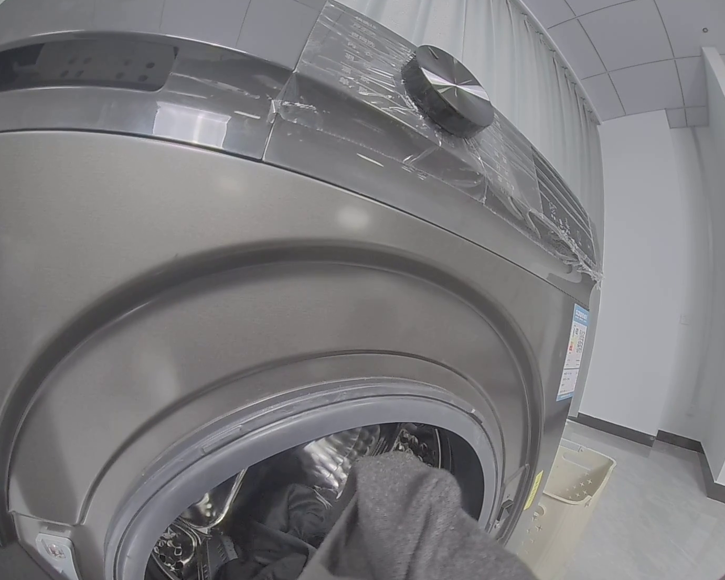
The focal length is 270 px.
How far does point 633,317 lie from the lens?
1.528 meters

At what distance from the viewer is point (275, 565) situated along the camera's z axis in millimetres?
216

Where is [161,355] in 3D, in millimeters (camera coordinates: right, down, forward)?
(-79, 23, 92)

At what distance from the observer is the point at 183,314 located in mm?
95

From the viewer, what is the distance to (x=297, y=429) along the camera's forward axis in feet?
0.368

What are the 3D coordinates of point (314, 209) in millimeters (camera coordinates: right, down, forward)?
(-20, -33, 111)

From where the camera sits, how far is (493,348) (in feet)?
0.588

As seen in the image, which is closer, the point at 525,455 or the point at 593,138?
the point at 525,455

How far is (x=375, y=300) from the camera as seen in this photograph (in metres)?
0.135

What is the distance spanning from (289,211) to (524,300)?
17.6cm

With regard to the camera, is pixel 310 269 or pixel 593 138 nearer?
pixel 310 269

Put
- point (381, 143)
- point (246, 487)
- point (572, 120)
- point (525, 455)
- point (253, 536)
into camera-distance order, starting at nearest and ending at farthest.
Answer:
point (381, 143) < point (525, 455) < point (253, 536) < point (246, 487) < point (572, 120)

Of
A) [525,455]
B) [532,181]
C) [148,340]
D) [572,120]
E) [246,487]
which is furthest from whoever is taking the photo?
[572,120]

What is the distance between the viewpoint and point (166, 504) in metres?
0.083

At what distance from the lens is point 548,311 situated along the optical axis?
0.208 metres

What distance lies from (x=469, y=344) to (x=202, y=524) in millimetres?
510

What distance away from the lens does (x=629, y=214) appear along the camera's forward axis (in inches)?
64.76

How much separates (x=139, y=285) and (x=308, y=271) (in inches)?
2.60

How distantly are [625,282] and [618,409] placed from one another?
1.042m

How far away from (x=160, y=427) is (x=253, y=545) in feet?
1.221

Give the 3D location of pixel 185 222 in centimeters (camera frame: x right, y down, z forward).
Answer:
(-6.4, -2.6, 9.0)

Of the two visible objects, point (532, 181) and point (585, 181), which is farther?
point (585, 181)

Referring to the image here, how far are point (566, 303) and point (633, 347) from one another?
232.5cm
